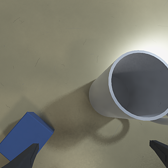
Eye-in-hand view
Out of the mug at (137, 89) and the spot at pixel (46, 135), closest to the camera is the spot at pixel (46, 135).
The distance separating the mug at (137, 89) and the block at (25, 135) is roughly 18 centimeters.
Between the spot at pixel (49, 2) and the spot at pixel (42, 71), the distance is 14 centimeters.
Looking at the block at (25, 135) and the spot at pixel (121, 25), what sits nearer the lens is the block at (25, 135).
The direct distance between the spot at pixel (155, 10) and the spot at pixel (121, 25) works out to 9 centimeters.
